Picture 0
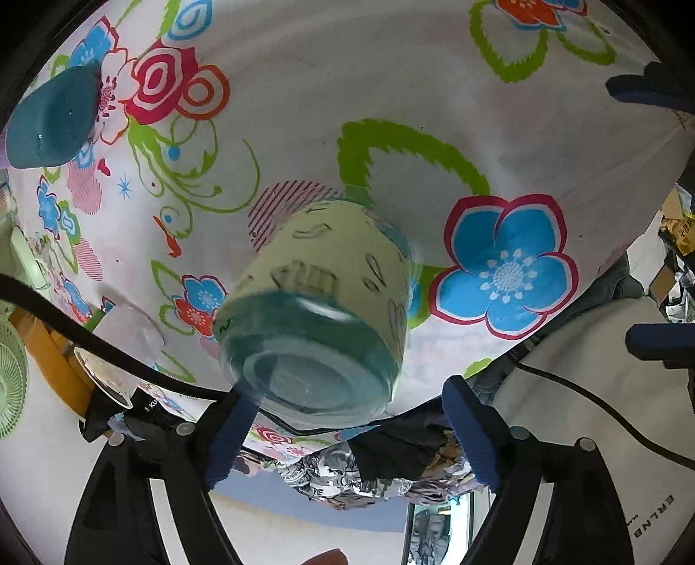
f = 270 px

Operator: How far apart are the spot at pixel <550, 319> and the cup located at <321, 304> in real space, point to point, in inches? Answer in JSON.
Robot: {"answer_in": 5.8}
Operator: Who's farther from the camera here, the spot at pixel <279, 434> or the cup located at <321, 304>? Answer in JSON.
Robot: {"answer": "spot at pixel <279, 434>"}
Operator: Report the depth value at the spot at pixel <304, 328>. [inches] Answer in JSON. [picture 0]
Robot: {"answer_in": 2.4}
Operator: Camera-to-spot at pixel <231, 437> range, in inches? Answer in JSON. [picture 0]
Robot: {"answer_in": 3.0}
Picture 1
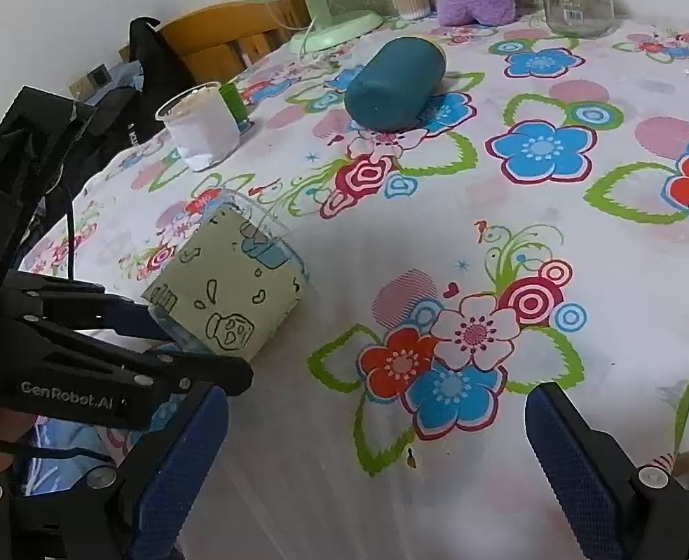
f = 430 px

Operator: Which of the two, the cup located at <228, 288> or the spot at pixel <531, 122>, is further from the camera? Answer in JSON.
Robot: {"answer": "spot at pixel <531, 122>"}
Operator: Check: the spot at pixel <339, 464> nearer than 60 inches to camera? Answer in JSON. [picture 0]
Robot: {"answer": true}
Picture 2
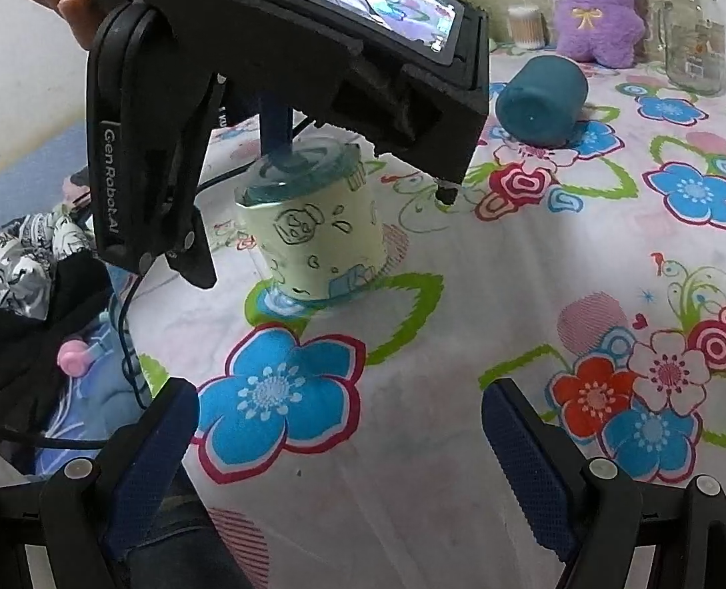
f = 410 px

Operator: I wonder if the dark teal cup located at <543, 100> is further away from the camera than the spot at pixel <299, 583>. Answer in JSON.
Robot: {"answer": true}
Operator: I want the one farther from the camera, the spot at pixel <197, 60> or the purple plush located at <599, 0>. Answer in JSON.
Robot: {"answer": "purple plush located at <599, 0>"}
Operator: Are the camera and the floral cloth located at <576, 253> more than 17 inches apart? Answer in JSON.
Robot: {"answer": false}
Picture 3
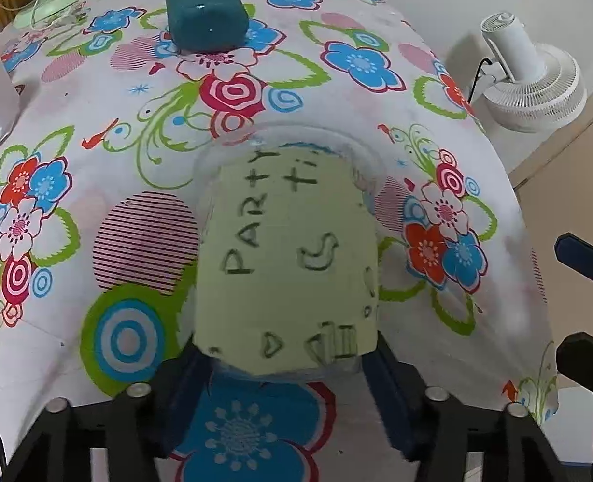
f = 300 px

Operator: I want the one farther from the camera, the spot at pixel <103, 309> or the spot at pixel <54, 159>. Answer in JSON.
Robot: {"answer": "spot at pixel <54, 159>"}
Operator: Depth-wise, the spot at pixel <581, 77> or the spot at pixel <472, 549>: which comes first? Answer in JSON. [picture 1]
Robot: {"answer": "spot at pixel <472, 549>"}
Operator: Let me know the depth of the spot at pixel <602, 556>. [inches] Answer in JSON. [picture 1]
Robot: {"answer_in": 2.3}
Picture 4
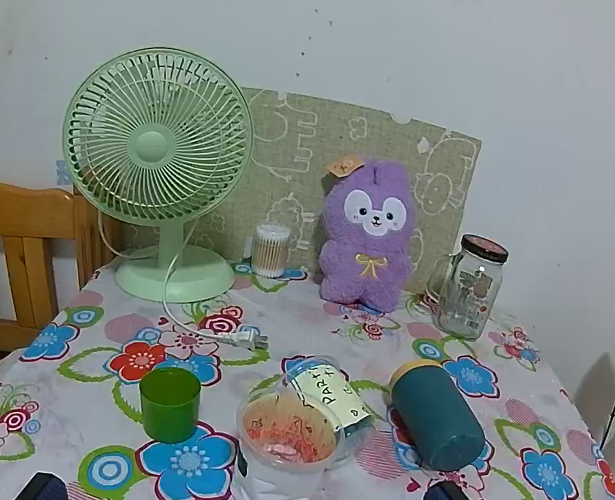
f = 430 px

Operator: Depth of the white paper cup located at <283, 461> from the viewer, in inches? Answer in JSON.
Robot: {"answer_in": 9.4}
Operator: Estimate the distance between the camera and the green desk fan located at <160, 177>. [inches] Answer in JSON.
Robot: {"answer_in": 17.8}
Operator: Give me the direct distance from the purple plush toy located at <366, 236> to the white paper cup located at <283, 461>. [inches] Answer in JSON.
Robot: {"answer_in": 16.1}
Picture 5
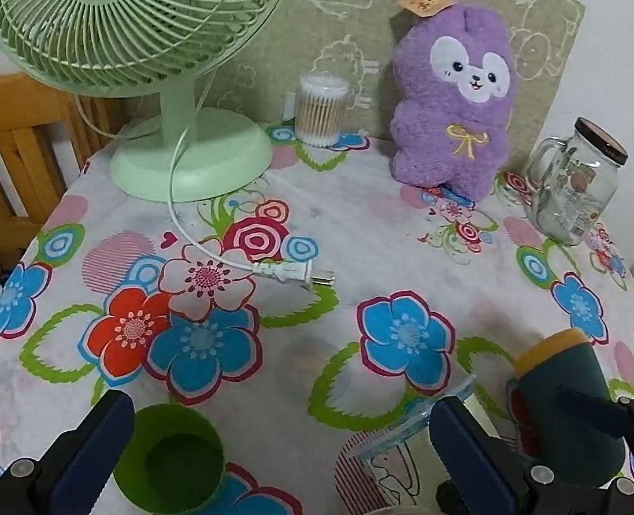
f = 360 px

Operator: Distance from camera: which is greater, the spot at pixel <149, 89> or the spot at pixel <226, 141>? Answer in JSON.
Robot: {"answer": "spot at pixel <226, 141>"}
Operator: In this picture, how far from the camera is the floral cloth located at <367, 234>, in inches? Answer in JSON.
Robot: {"answer_in": 12.1}
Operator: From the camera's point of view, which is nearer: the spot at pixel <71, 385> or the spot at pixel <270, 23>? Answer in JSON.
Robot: {"answer": "spot at pixel <71, 385>"}
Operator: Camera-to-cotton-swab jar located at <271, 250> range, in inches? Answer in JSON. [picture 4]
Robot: {"answer_in": 26.1}
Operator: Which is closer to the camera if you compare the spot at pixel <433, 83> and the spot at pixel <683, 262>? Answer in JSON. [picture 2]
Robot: {"answer": "spot at pixel <433, 83>"}
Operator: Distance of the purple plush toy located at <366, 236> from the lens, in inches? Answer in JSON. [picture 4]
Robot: {"answer_in": 23.9}
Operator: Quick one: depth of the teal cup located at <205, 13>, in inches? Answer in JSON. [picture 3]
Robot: {"answer_in": 6.6}
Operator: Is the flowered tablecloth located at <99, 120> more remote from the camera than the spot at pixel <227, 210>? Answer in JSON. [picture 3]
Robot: {"answer": true}
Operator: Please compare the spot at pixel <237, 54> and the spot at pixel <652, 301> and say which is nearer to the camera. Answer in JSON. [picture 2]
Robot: {"answer": "spot at pixel <237, 54>"}
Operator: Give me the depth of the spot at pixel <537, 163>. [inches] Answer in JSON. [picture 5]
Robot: {"answer_in": 14.8}
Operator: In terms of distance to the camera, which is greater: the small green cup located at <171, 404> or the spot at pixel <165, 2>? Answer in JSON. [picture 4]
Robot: {"answer": "spot at pixel <165, 2>"}
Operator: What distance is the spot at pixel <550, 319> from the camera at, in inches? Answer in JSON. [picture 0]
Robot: {"answer_in": 5.1}
